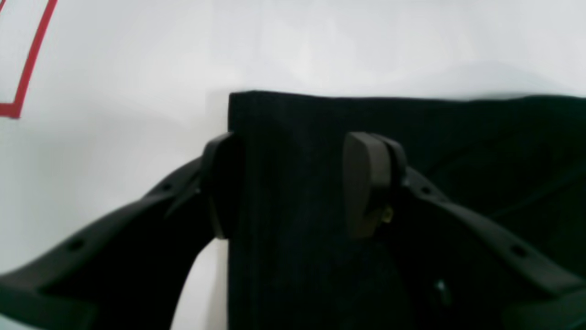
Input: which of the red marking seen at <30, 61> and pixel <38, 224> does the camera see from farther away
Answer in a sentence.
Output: Of the pair the red marking seen at <30, 61> and pixel <38, 224>, the one farther out is the red marking seen at <30, 61>.
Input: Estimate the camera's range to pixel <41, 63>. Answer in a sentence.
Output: Pixel <41, 63> has a depth from the camera of 176 mm.
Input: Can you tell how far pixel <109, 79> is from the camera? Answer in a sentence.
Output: Measured from the camera, pixel <109, 79> is 169 mm away.
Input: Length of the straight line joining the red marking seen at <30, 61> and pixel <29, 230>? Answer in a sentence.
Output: The vector from the red marking seen at <30, 61> to pixel <29, 230> has a length of 122 mm.
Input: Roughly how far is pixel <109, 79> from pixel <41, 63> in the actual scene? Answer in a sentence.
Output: The distance of pixel <109, 79> from pixel <41, 63> is about 58 mm.
